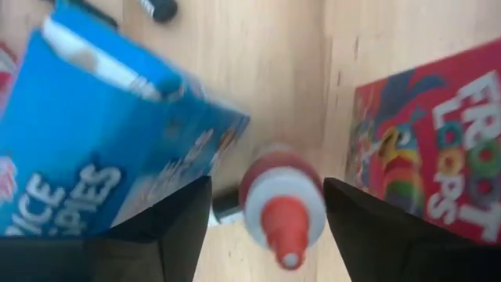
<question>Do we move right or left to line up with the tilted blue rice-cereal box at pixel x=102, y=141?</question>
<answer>left</answer>
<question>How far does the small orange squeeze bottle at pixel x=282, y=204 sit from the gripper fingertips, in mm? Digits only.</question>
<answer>29</answer>
